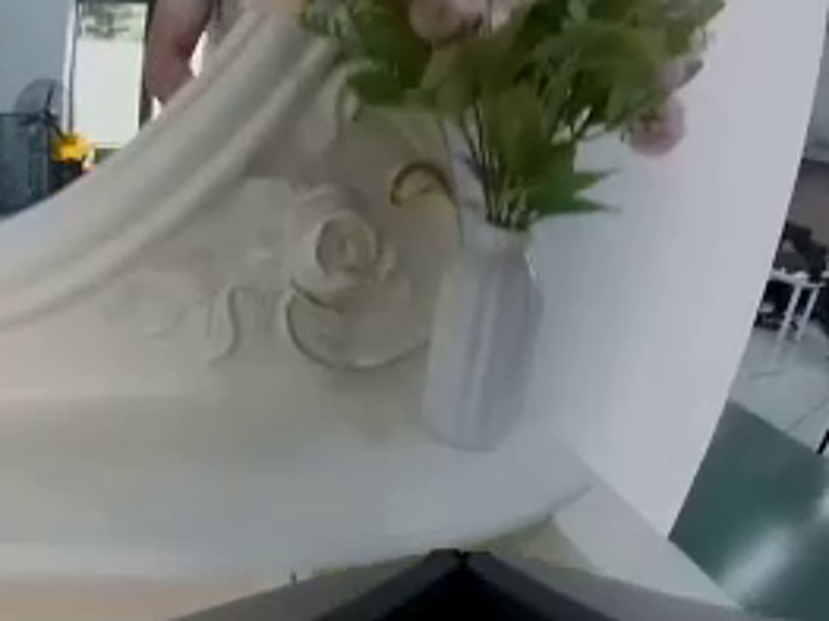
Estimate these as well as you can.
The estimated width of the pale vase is five centimetres.
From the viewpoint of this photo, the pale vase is twenty-four centimetres away.
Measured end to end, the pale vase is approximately twelve centimetres.
